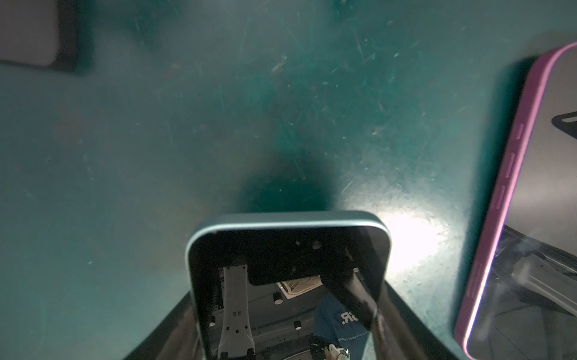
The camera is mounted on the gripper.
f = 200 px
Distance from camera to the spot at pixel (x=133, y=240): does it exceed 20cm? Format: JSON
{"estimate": false}

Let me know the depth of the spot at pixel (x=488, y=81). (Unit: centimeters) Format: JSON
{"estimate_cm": 9.0}

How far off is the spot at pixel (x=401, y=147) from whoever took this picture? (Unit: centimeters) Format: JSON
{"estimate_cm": 9.7}

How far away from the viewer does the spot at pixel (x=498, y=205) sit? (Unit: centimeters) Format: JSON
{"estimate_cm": 9.4}

